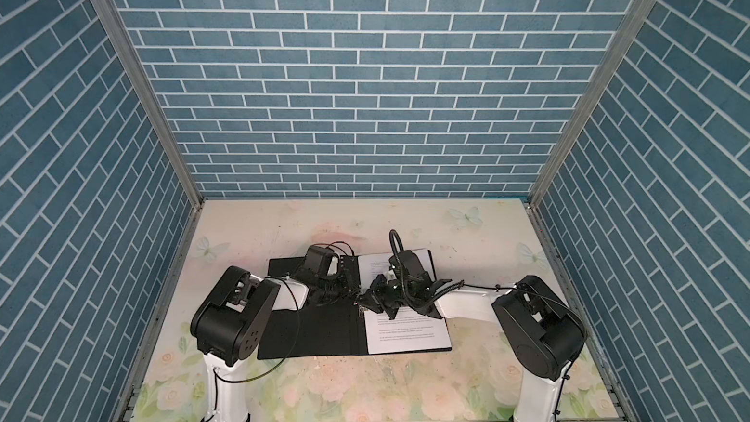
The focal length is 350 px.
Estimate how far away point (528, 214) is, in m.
1.24
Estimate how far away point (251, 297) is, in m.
0.55
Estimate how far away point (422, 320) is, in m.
0.94
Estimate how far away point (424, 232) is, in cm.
115.7
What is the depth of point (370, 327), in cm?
92.7
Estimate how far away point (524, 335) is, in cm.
50.6
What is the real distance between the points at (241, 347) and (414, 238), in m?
0.73
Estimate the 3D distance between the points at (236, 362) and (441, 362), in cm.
53.8
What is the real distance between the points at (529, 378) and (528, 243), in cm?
66.2
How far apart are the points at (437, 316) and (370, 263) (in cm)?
36.9
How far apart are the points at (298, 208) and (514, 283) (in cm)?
80.7
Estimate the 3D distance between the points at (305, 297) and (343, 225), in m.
0.45
